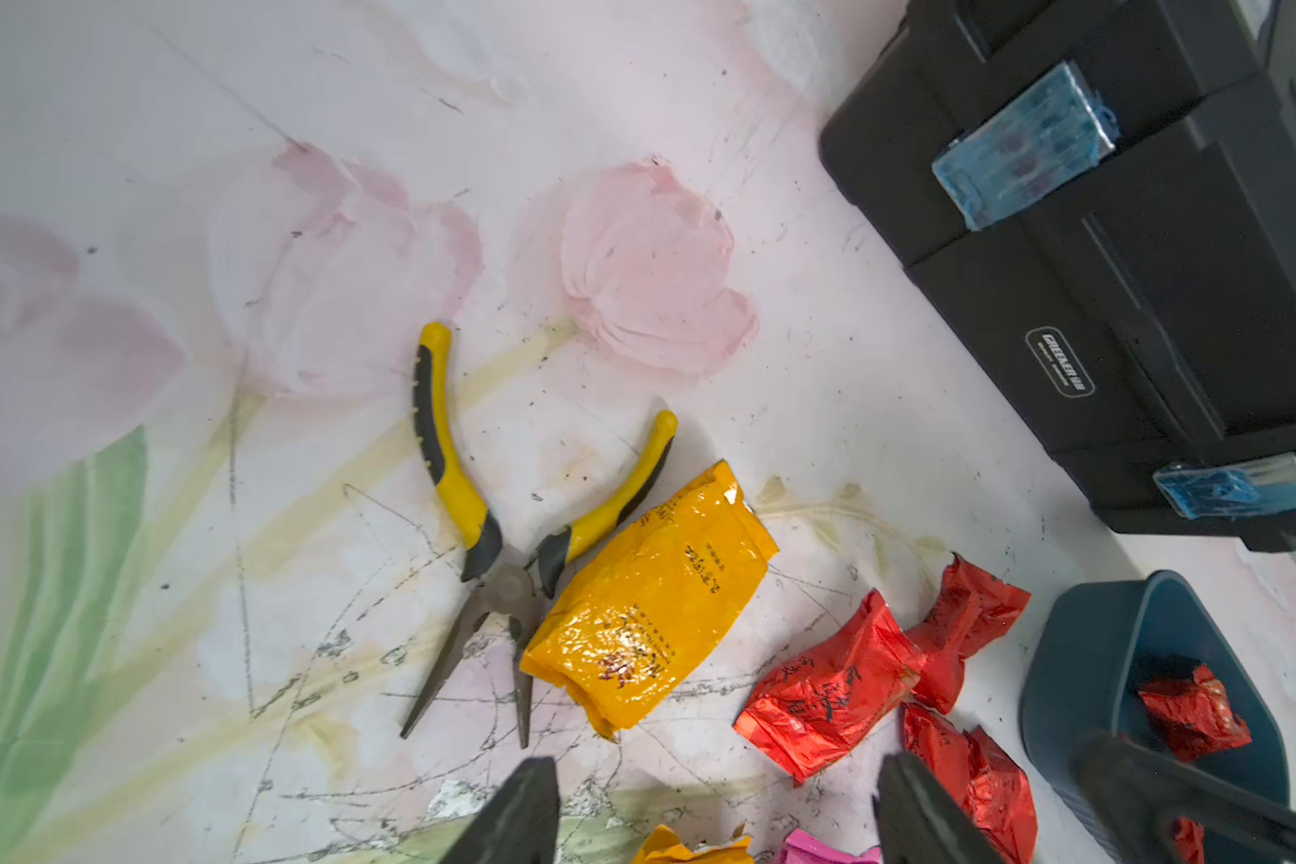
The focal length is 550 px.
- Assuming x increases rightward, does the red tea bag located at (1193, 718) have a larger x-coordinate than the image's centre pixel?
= yes
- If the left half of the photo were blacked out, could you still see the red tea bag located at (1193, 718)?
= yes
